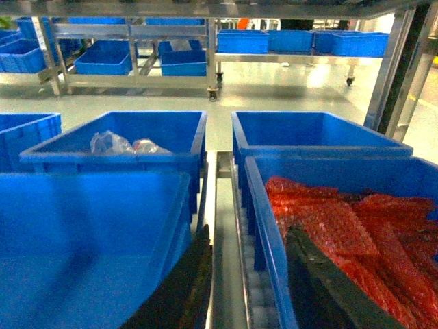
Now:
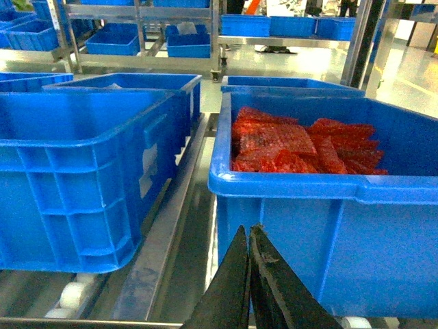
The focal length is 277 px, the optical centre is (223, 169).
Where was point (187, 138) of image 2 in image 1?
[199, 194]
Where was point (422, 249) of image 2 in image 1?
out of view
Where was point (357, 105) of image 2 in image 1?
[408, 167]
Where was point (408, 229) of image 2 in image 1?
out of view
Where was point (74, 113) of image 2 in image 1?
[62, 199]
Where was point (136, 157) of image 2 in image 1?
out of view
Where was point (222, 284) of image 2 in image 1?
on the gripper
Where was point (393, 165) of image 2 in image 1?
out of view
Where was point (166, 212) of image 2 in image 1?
out of view
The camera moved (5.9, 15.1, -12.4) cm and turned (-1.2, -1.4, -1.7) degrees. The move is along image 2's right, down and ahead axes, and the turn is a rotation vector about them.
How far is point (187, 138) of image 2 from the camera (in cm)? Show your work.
Same point in image 1: (199, 194)
Lens distortion: small
Without the rotation = (199, 194) rotated by (1.2, 1.4, 1.7) degrees = (205, 188)
Shift in y = 188 − 138 = 50 px
Pixels from centre = 188 − 169 = 19 px
Depth = (focal length × move down − pixels from centre × move ahead) / shift = (277 × 15.1 − 19 × (-12.4)) / 50 = (4182.7 − (-235.6)) / 50 = 4418.3 / 50 = 88.4 cm
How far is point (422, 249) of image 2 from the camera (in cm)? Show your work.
Same point in image 1: out of view, so can't triangulate
Depth by eye ≈ 24.3 cm
